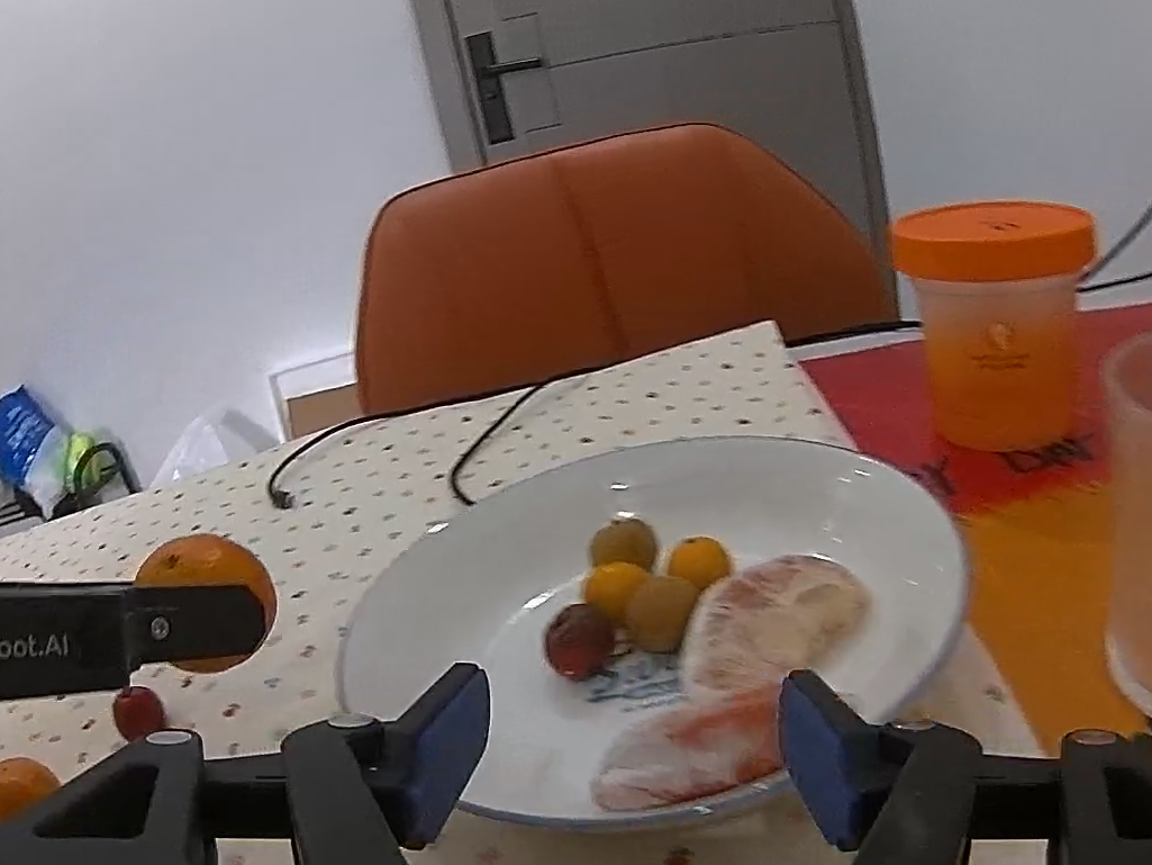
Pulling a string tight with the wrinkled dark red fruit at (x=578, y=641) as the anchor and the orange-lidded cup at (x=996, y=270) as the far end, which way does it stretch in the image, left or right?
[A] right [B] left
A
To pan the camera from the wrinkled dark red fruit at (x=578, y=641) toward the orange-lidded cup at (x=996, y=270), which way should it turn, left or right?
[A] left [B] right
B
